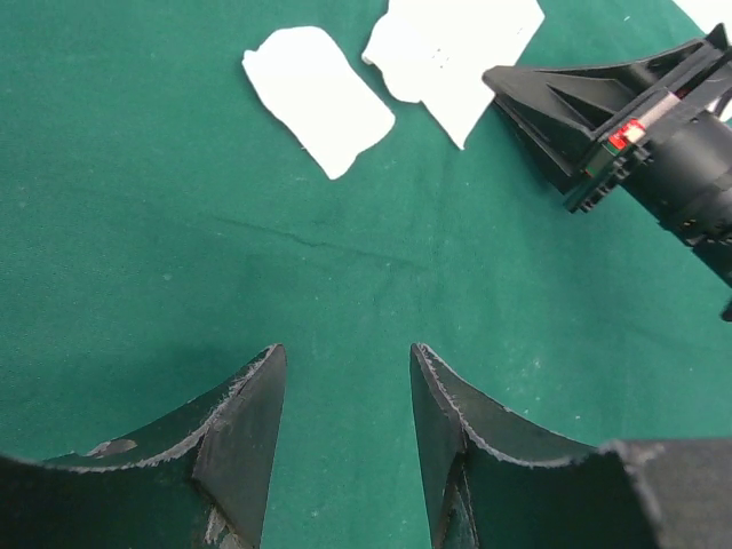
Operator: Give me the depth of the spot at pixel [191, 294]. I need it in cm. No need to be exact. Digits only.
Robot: 18
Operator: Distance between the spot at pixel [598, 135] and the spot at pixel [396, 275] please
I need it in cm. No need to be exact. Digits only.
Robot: 13
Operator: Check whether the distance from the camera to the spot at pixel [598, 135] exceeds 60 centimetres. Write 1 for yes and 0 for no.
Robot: 0
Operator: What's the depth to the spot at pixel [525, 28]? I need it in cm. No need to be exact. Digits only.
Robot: 29
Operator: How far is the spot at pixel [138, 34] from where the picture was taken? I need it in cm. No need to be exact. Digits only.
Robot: 18
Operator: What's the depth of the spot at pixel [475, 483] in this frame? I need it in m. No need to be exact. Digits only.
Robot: 0.06
